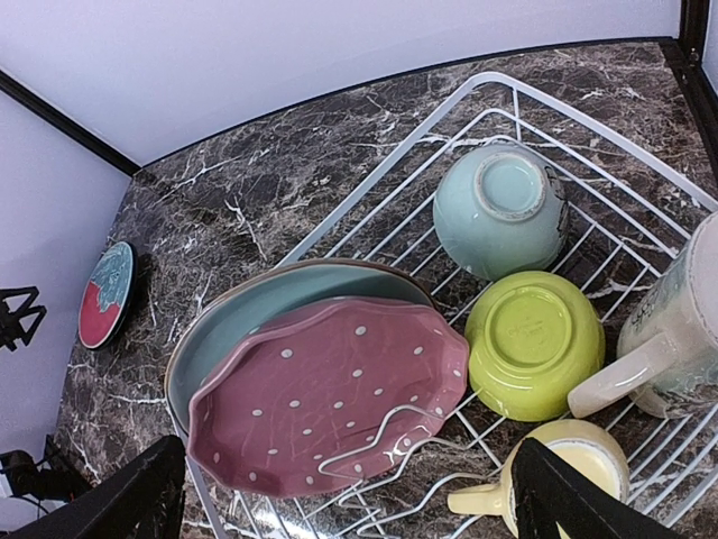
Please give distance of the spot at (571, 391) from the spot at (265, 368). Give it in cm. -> 17.6
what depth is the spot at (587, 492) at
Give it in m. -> 0.062
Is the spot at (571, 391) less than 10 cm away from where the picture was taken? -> no
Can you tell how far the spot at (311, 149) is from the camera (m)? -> 0.524
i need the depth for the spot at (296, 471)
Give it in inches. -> 9.9
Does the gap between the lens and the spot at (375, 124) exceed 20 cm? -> yes
